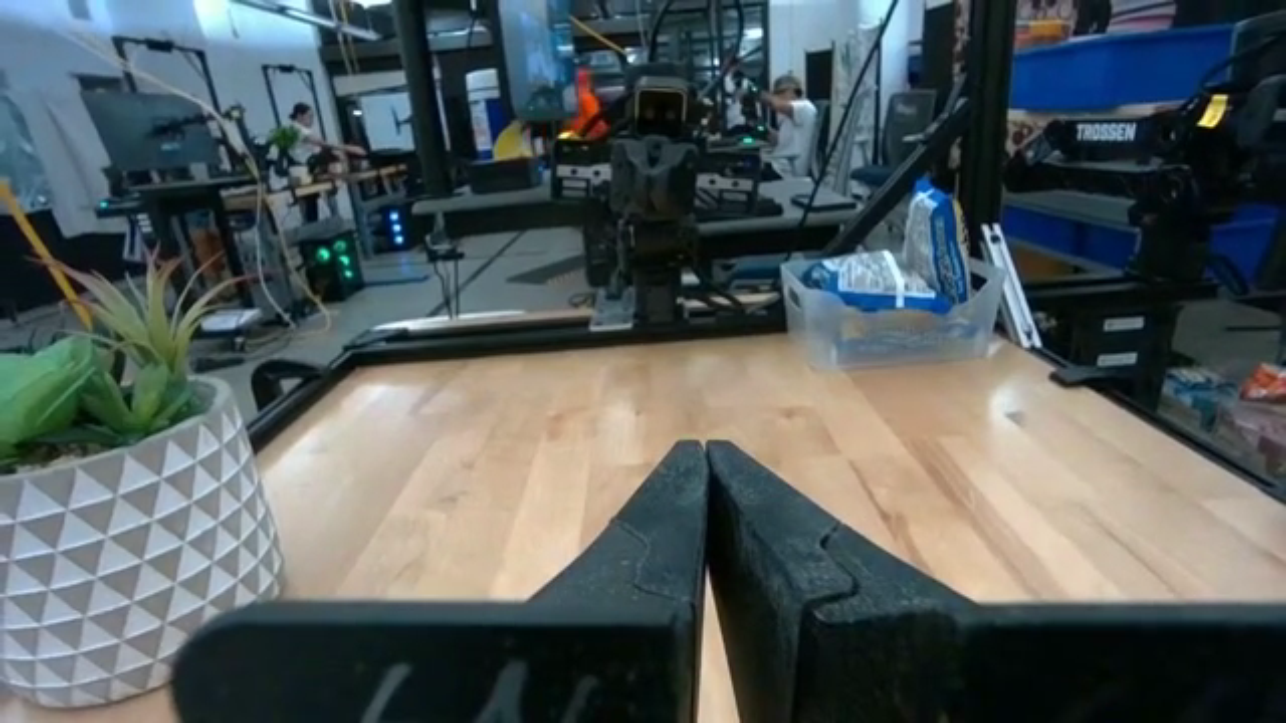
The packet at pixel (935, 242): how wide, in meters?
0.055 meters

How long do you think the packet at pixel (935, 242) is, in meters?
I'd put the packet at pixel (935, 242) at 0.097 meters.

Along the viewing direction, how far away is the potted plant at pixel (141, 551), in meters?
It's roughly 0.298 meters from the lens.

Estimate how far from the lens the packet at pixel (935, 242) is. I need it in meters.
Approximately 0.616 meters.

